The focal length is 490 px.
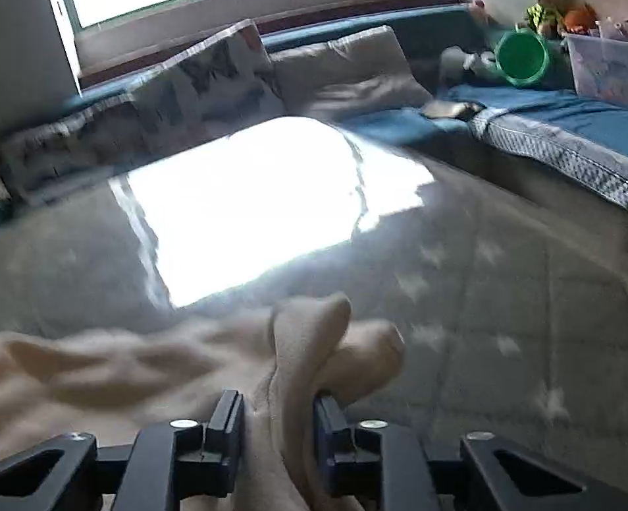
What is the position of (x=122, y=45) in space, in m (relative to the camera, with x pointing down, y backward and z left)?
(-1.167, -2.376, 1.025)

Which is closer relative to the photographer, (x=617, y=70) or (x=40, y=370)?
(x=40, y=370)

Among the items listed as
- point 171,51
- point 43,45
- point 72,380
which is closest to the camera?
point 72,380

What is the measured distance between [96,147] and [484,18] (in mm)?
1961

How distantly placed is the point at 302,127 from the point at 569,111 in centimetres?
127.5

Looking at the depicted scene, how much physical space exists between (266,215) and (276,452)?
0.31 m

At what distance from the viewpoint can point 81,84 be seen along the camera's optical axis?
2.05 m

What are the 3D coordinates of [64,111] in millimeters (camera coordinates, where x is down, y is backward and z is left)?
(-619, -1807, 1031)

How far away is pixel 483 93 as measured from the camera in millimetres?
1847

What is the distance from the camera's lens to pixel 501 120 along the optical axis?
1.55 m

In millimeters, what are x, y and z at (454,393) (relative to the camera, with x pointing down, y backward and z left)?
(62, -213, -65)

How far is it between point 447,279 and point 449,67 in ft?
6.64

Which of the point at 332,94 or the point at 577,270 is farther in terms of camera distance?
the point at 332,94

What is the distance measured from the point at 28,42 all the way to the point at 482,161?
1.91 m

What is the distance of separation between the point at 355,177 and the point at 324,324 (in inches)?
12.66

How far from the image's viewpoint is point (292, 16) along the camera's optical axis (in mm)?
2321

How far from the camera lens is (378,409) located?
206 mm

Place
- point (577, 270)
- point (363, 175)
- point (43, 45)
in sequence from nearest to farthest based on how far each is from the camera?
1. point (577, 270)
2. point (363, 175)
3. point (43, 45)

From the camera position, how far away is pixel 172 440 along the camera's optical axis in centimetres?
8.9

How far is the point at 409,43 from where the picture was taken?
2.13m

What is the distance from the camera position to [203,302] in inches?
12.84

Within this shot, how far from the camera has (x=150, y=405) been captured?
0.19 m
